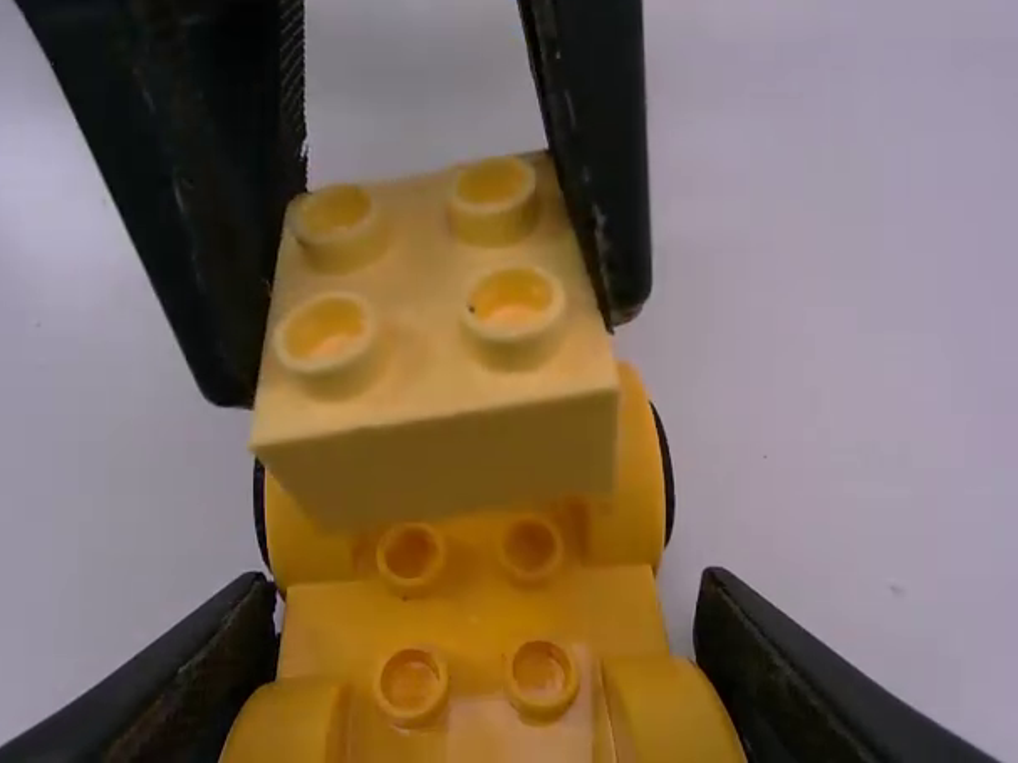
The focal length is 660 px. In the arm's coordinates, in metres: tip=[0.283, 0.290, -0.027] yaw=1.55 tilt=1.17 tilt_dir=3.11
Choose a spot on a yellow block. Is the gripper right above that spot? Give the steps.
Yellow block: pixel (438, 381)
Going straight down, the gripper lands at: (488, 609)
Offset right in the image: about -0.004 m
Offset up in the image: about 0.000 m
Image right, in the arm's axes = (cos(yaw), sin(yaw)) = (cos(1.55), sin(1.55)) = (0.021, 1.000)
Image up, in the arm's axes = (-sin(yaw), cos(yaw)) = (-1.000, 0.021)
Move = offset right * image right + offset up * image up = -0.004 * (0.021, 1.000) + 0.000 * (-1.000, 0.021) = (0.000, -0.004) m
New position = tip + move = (0.283, 0.290) + (0.000, -0.004) = (0.283, 0.286) m
Distance to move = sqrt(0.000^2 + (-0.004)^2) = 0.004 m
Lined up (within 0.02 m)? 0.004 < 0.02, so yes
